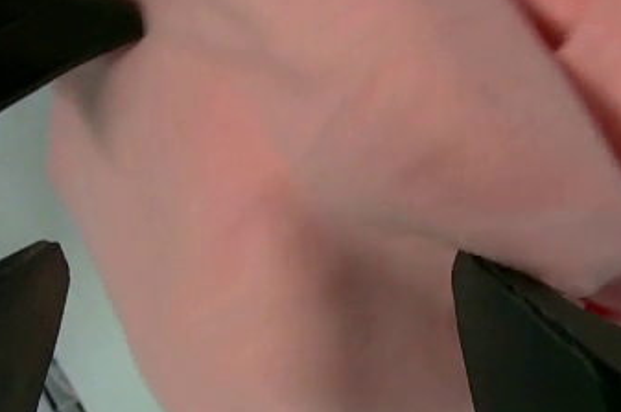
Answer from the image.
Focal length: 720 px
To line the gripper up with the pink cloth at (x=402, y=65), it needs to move 3.3 cm right.
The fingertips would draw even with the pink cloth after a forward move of 5.0 cm.
